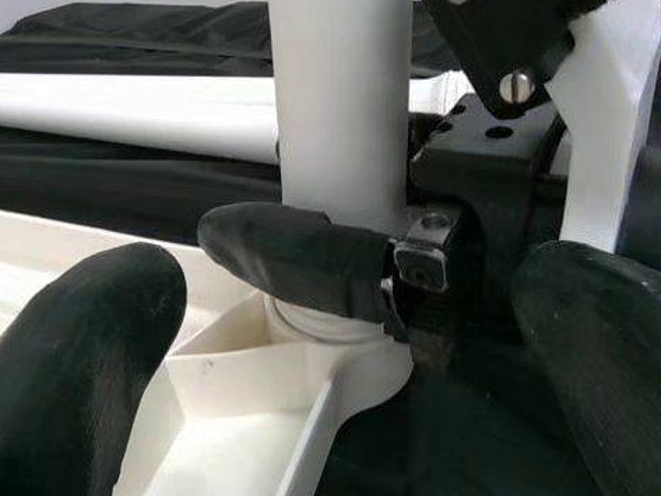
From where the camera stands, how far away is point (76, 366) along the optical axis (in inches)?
2.47

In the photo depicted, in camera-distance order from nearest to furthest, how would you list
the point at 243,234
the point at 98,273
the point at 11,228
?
the point at 98,273 → the point at 243,234 → the point at 11,228

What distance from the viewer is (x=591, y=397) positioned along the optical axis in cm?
8.0

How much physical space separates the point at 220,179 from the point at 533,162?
19.9cm

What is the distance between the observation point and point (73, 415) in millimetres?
60

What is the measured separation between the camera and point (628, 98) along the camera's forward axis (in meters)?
0.099

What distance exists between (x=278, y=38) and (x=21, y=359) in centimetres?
9.4

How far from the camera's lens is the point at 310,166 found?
0.138 metres

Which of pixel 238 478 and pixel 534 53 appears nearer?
pixel 534 53

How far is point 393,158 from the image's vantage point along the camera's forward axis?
139mm

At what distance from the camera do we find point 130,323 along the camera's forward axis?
0.253 ft

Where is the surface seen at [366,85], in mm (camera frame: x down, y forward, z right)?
(-37, 127, 8)

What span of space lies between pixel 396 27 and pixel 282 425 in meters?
0.120

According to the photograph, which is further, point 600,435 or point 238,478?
point 238,478

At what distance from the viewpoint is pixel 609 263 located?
0.084m

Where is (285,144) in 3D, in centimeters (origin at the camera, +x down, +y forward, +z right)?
(-2.6, 14.1, -1.1)

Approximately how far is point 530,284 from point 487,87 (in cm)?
3.6

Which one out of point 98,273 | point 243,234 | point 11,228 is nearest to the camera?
point 98,273

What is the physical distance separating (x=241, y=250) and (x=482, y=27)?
0.076m

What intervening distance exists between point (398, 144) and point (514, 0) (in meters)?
0.052

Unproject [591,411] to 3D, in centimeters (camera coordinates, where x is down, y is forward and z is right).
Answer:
(2.3, 8.0, 3.6)

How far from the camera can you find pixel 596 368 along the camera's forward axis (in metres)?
0.078

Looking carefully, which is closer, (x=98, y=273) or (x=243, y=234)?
(x=98, y=273)
